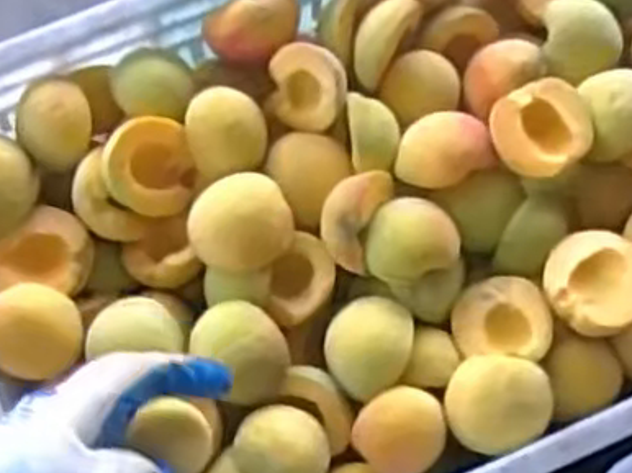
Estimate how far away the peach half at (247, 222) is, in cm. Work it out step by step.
Edge pixels: (186, 223), (294, 223)
Real span ≈ 6.5 cm
Apparent span = 294 − 186 = 108 px
Focal length ≈ 1040 px
Depth = focal length × real span ÷ apparent span = 1040 × 6.5 ÷ 108 = 62.6 cm
